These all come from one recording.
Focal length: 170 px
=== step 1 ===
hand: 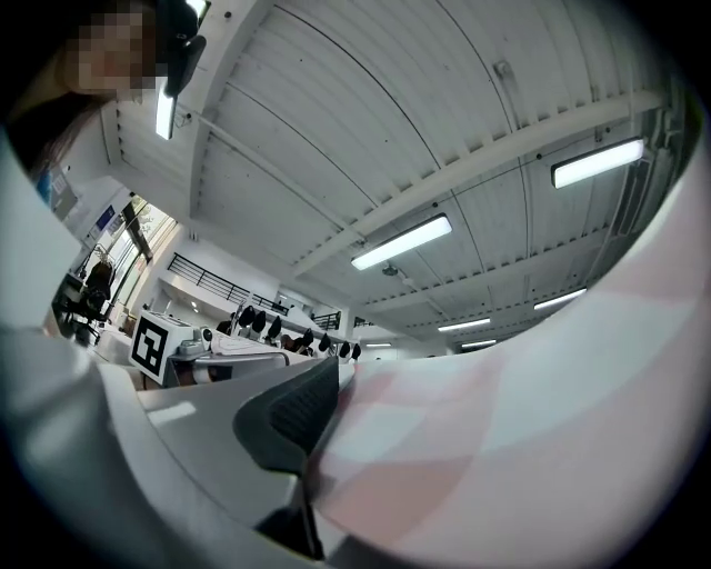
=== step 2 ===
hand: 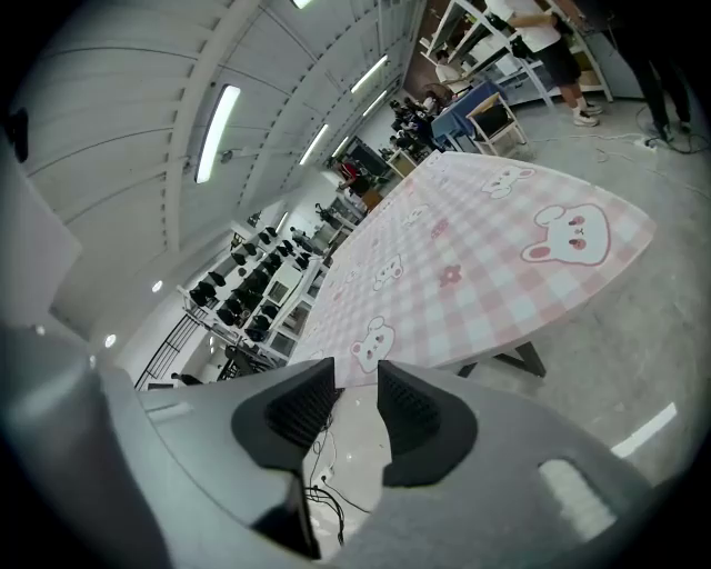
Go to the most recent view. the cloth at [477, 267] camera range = 17 centimetres.
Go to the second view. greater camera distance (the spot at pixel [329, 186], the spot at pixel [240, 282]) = The spot at pixel [329, 186].
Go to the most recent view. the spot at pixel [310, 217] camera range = 523 centimetres.
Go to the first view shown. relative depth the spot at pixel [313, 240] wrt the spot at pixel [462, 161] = 119 centimetres.
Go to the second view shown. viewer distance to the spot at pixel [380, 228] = 56 centimetres.
